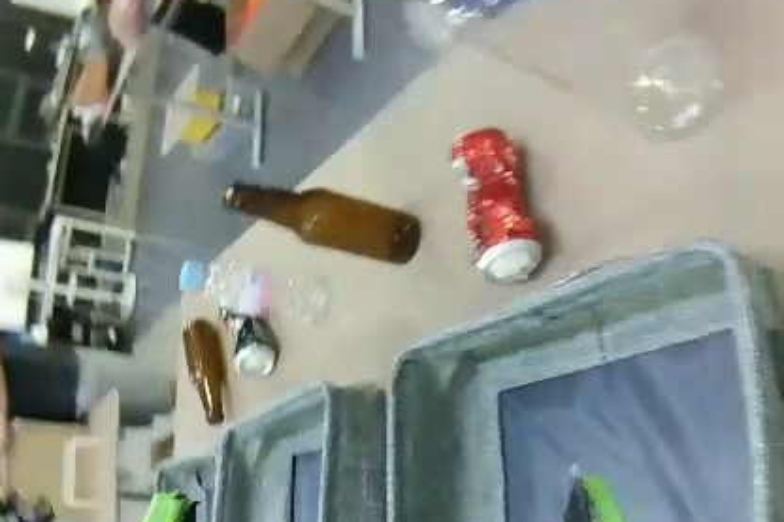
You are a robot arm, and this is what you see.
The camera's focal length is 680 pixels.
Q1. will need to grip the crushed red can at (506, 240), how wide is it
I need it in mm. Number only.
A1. 45

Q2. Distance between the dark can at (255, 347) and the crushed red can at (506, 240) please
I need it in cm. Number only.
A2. 47.6

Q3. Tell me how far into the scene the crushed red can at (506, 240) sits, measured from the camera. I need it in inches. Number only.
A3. 19.5

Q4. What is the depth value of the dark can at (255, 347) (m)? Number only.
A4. 0.890

